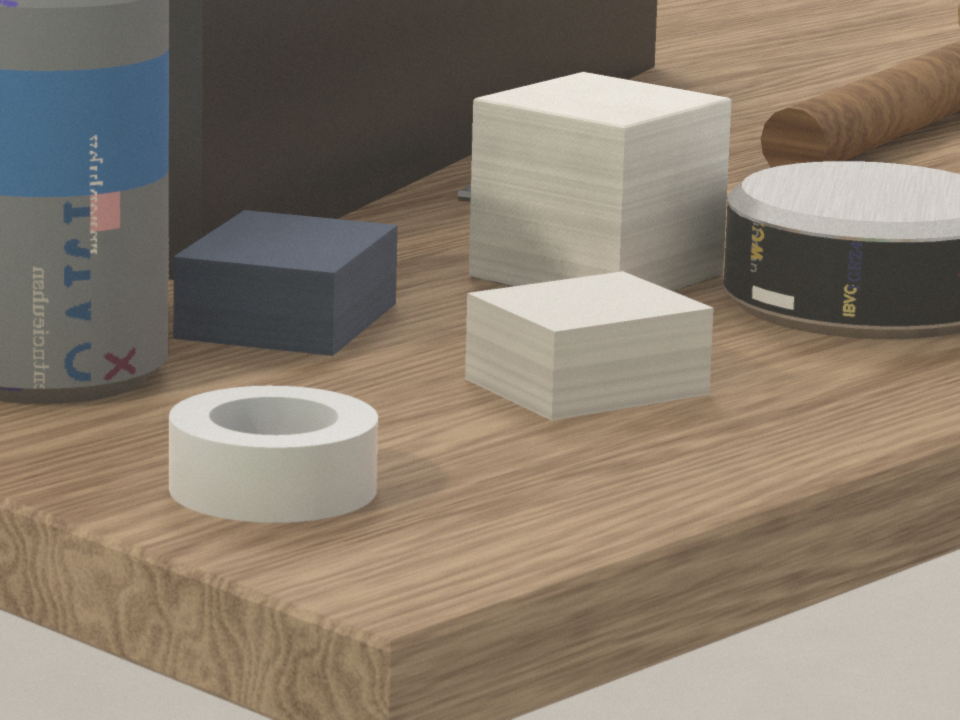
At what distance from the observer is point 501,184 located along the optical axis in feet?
3.455

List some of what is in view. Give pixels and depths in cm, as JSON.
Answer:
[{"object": "block", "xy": [598, 182], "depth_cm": 103.1}]

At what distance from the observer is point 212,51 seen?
103.9cm

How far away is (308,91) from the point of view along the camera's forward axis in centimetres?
110.3

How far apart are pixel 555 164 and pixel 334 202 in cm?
11.6

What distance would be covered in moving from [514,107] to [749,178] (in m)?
0.074

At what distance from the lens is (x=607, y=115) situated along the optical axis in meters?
1.034

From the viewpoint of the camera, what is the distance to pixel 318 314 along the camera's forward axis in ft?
3.216

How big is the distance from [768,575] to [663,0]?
697mm

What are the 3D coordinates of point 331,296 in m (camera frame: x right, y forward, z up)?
(-0.041, 0.978, 0.018)

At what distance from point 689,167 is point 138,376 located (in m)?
0.202

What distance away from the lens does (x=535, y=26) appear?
126.8 cm

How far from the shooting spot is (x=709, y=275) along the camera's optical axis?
1.073 meters

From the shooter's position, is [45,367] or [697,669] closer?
[45,367]

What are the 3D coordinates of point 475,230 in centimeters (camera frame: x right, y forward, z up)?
(-0.1, 106.3, 3.9)

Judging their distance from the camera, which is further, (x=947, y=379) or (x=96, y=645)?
(x=947, y=379)

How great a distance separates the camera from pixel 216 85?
3.426ft

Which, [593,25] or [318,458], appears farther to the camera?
[593,25]
